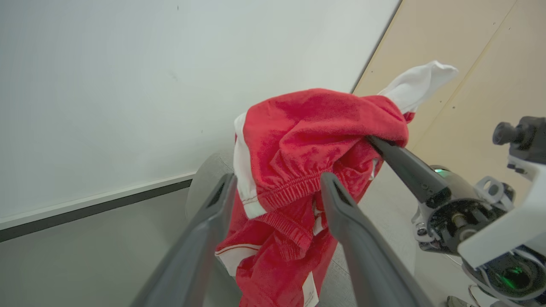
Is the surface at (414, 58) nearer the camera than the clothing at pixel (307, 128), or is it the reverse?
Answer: clothing at pixel (307, 128)
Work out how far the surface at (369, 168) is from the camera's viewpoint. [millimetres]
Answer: 184
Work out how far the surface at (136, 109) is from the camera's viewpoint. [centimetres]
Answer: 52.8
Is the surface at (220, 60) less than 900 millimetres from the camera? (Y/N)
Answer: Y.
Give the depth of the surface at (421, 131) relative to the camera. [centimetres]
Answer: 101.1
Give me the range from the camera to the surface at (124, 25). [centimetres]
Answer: 41.9
